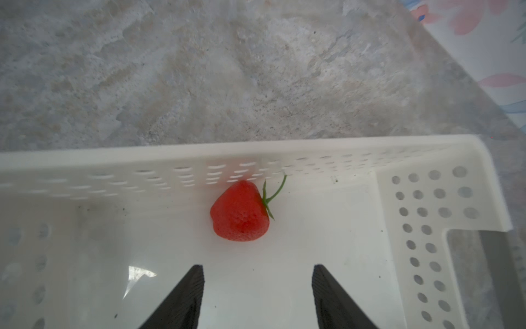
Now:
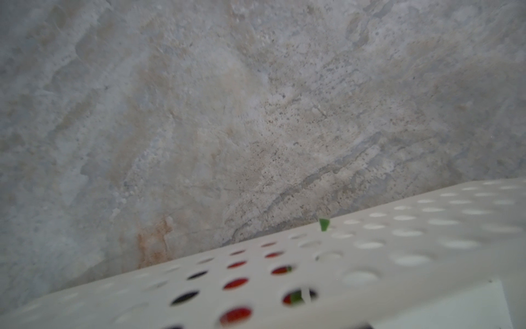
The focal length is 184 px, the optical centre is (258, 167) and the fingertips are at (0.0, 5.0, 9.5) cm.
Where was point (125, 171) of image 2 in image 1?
[151, 124]
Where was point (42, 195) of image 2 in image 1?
[83, 129]
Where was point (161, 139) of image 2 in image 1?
[180, 107]
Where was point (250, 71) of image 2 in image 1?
[246, 76]
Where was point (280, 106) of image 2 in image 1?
[263, 102]
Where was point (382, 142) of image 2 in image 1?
[325, 137]
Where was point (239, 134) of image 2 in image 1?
[235, 114]
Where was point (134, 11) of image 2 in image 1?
[169, 19]
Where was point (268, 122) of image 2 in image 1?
[255, 111]
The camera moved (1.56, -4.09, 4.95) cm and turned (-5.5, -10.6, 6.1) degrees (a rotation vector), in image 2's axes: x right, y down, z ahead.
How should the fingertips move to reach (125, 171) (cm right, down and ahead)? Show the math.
In image 1: (151, 124)
Lens distortion: small
Without the rotation = (151, 124) rotated by (5.5, 10.6, -6.1) degrees = (186, 119)
Disparity in x = 186 - 125 = 61 px
Pixels from centre = 186 - 258 = -72 px
Depth = (focal length * move right - pixels from centre * move ahead) / disparity = (184 * 1.56 - (-72) * 4.95) / 61 = (287.04 - (-356.4)) / 61 = 643.44 / 61 = 10.5 cm
Right of the camera = (x - centre x) * depth / focal length = (125 - 258) * 10.5 / 184 = -7.6 cm
Down from the camera = (y - centre y) * depth / focal length = (171 - 167) * 10.5 / 184 = 0.2 cm
Offset = (right, down, depth) - fingertips = (-7.6, 0.2, 10.5) - (0.0, 5.0, 9.5) = (-7.6, -4.8, 1.0) cm
Between the fingers? no
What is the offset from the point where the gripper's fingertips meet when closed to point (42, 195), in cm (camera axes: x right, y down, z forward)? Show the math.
In image 1: (83, 129)
Lens distortion: small
Without the rotation = (83, 129) rotated by (5.5, 10.6, -6.1) degrees = (133, 132)
Disparity in x = 133 - 42 = 91 px
Pixels from centre = 133 - 258 = -125 px
Depth = (focal length * move right - pixels from centre * move ahead) / disparity = (184 * 1.56 - (-125) * 4.95) / 91 = (287.04 - (-618.75)) / 91 = 905.79 / 91 = 10.0 cm
Right of the camera ≈ -11.8 cm
Down from the camera ≈ 1.4 cm
Offset = (right, down, depth) - fingertips = (-11.8, 1.4, 10.0) - (0.0, 5.0, 9.5) = (-11.8, -3.6, 0.5) cm
Between the fingers? no
